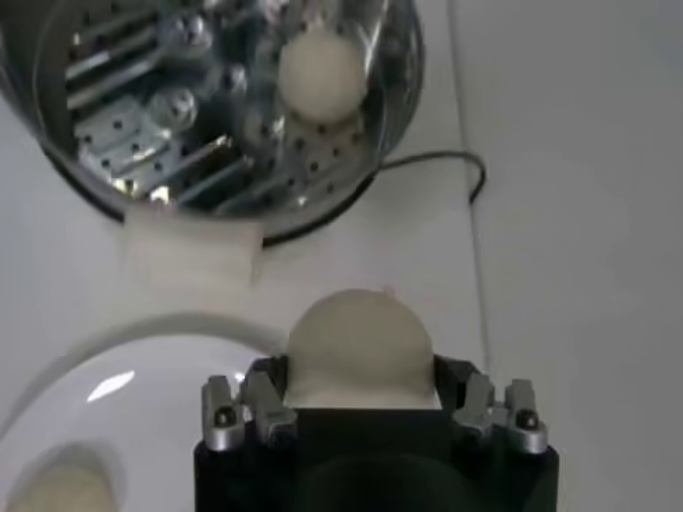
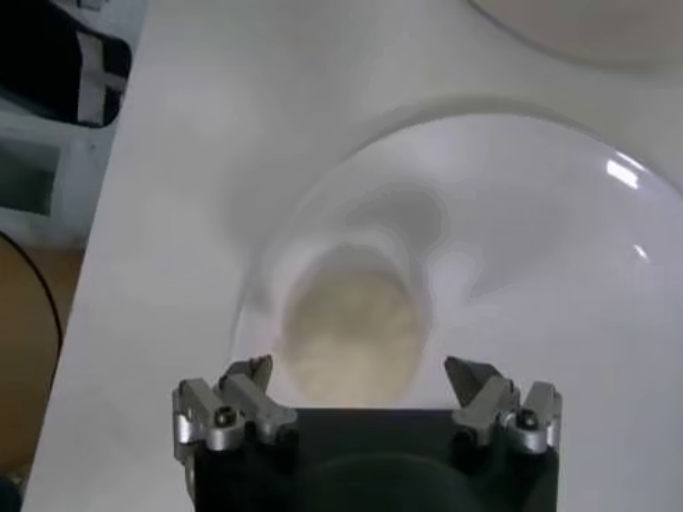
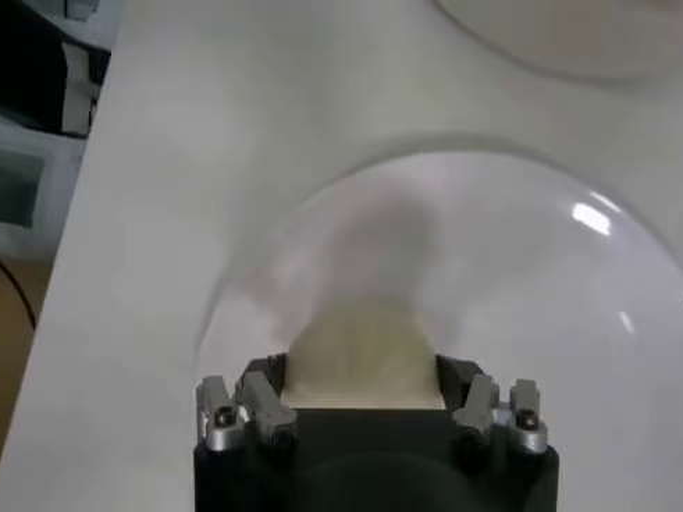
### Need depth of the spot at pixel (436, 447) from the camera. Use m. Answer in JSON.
{"estimate_m": 0.142}

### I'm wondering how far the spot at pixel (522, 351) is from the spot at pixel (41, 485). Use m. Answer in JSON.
{"estimate_m": 0.294}

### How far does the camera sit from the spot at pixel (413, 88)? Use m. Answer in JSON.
{"estimate_m": 0.303}

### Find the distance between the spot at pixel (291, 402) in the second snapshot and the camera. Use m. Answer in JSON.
{"estimate_m": 0.274}

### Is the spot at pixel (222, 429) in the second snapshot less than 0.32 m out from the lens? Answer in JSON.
{"estimate": true}

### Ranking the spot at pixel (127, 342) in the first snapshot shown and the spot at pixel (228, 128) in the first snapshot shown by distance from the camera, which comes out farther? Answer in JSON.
{"estimate": "spot at pixel (127, 342) in the first snapshot shown"}

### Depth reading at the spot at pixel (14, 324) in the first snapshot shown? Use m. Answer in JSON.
{"estimate_m": 0.430}

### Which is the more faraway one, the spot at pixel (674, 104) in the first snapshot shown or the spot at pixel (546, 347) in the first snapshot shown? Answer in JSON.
{"estimate": "spot at pixel (674, 104) in the first snapshot shown"}

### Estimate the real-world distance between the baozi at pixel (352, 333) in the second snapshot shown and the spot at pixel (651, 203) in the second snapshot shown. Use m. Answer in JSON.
{"estimate_m": 0.203}

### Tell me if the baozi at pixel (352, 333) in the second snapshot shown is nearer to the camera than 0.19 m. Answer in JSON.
{"estimate": false}

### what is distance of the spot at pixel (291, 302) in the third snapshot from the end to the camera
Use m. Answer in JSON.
{"estimate_m": 0.501}

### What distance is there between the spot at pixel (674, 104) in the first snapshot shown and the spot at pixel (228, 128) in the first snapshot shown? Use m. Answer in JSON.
{"estimate_m": 0.743}

